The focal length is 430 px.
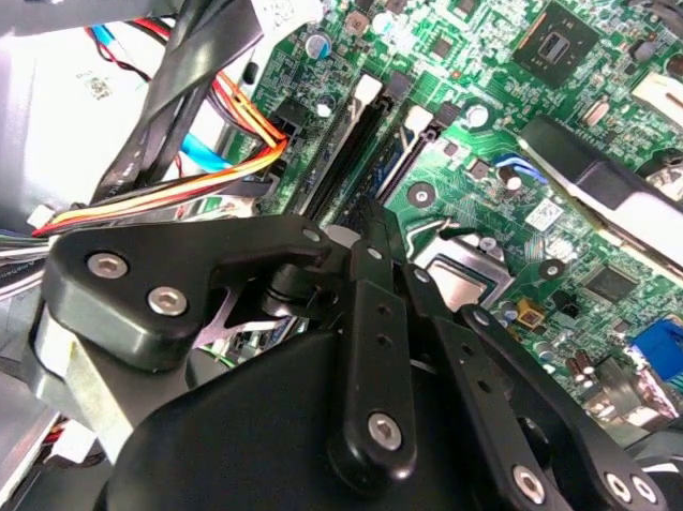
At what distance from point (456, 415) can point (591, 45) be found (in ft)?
0.461

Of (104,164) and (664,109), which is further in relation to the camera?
(104,164)

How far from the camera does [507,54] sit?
0.494 feet

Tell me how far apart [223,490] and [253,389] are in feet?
0.058

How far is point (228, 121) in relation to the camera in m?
0.128

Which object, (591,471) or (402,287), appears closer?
(591,471)

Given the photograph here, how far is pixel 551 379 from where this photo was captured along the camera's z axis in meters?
0.109

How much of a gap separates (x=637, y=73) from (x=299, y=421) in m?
0.169

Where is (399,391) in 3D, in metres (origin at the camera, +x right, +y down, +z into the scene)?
(0.010, 0.024, 0.075)

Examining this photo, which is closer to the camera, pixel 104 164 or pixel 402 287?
pixel 402 287

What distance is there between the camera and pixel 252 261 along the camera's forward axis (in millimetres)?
100

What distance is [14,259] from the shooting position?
140 mm

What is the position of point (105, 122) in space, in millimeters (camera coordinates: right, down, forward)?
(-106, -59, 187)

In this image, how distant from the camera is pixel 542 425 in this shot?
100 millimetres

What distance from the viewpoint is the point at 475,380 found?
0.285 ft

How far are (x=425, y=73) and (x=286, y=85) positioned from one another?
0.052 meters

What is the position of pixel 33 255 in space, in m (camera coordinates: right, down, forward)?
(-0.102, 0.000, 0.138)

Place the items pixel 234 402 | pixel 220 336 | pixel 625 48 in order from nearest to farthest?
pixel 234 402
pixel 220 336
pixel 625 48

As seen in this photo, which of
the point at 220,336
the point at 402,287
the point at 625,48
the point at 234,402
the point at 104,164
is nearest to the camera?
the point at 234,402

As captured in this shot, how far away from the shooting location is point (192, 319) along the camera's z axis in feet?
0.242

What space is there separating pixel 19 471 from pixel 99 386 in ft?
0.373

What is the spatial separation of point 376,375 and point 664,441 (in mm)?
177

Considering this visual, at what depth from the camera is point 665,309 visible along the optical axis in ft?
0.691
